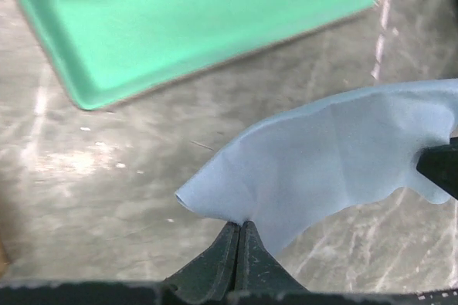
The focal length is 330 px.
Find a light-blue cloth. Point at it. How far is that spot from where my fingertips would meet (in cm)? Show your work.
Where the fingertips would meet: at (242, 226), depth ~ 14.9 cm
Light-blue cloth: at (323, 158), depth ~ 15.1 cm
Ahead = object depth - fingertip depth = 15.1 - 14.9 = 0.2 cm
Right of the fingertips ~ 3.7 cm
Down from the fingertips ~ -3.0 cm
Straight-line distance = sqrt(ahead**2 + right**2 + down**2) = sqrt(0.2**2 + 3.7**2 + (-3.0)**2) = 4.8 cm
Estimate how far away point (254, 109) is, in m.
0.191
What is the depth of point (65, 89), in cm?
16.8
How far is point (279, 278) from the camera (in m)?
0.085
